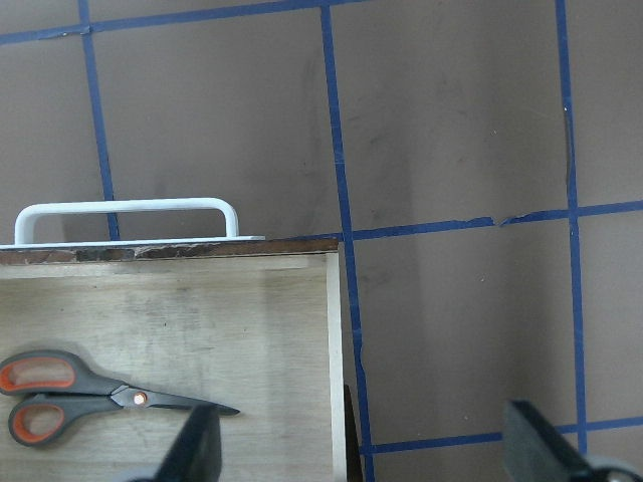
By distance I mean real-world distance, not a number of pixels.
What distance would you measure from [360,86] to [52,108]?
0.314 metres

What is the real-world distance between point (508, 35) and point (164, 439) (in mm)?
493

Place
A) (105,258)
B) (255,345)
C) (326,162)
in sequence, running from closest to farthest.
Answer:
1. (105,258)
2. (255,345)
3. (326,162)

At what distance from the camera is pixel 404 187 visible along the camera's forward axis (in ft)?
1.584

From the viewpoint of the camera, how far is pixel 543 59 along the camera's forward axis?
1.542 ft

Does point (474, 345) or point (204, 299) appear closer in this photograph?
point (204, 299)

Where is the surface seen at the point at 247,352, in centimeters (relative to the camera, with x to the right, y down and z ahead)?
(-6.4, 9.3, 37.5)

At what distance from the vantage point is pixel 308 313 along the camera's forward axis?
0.376 meters

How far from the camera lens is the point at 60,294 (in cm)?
37.8

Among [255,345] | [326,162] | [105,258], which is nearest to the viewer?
[105,258]

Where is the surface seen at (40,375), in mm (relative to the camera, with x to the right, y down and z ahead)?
(-230, 110, 371)

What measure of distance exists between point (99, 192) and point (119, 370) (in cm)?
19.9

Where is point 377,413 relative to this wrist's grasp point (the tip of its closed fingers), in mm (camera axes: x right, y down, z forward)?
(44, 132, 349)

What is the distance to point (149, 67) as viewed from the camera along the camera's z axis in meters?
0.468

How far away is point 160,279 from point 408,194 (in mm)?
257

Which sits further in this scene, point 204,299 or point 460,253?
point 460,253

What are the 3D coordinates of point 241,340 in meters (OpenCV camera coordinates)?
(-0.069, 0.083, 0.375)

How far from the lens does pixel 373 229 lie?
0.488 metres

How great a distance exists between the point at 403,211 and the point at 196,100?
0.241 meters

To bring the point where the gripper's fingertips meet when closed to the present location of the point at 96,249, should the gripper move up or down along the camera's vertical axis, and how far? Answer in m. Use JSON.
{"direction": "up", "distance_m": 0.052}

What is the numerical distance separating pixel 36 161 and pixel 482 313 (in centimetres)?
49.4

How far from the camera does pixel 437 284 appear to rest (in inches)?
19.45

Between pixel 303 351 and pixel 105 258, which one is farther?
pixel 303 351

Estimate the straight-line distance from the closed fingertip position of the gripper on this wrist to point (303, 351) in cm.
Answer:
22.1

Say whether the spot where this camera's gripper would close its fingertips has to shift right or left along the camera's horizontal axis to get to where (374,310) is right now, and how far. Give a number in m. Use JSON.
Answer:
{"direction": "right", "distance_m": 0.039}

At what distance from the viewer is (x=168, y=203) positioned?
0.341 metres

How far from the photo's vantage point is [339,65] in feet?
1.541
